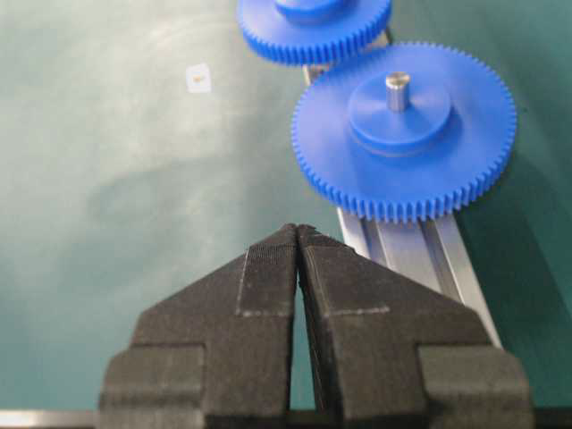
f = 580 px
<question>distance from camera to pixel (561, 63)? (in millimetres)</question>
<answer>~381 mm.</answer>
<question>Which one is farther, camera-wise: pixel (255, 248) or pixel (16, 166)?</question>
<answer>Pixel (16, 166).</answer>
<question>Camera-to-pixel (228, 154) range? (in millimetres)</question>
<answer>~395 mm.</answer>
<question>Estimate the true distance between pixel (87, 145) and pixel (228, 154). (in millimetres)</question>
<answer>~112 mm.</answer>
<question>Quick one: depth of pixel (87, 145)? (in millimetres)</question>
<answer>~426 mm.</answer>
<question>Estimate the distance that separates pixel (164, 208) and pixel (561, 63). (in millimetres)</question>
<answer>~277 mm.</answer>
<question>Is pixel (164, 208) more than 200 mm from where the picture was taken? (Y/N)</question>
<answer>Y.</answer>
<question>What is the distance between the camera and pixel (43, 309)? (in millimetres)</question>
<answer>~355 mm.</answer>
